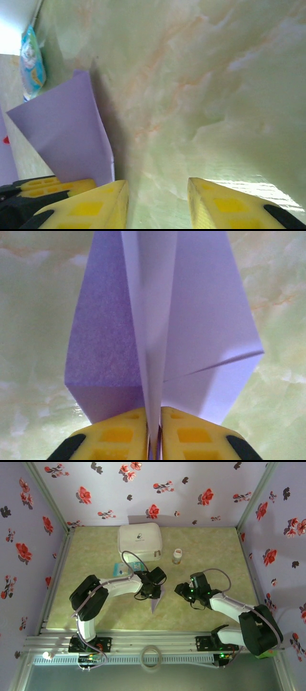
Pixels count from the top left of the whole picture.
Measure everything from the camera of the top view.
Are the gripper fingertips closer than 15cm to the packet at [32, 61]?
Nope

